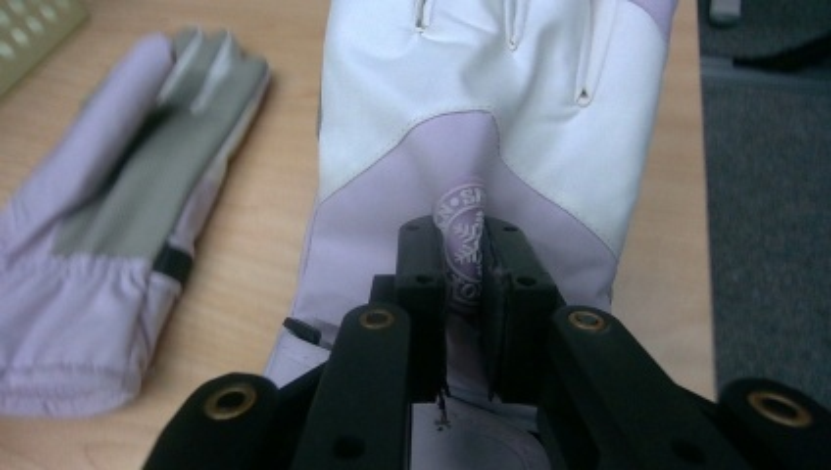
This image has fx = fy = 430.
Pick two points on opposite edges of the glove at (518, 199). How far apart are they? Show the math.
True size: about 10.1 cm
Edge pixels: (321, 165), (627, 219)
Size in the image = sqrt((627 - 321)^2 + (219 - 165)^2) = 311 px
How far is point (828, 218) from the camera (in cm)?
86.5
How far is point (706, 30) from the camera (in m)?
1.172
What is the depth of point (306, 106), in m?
0.276
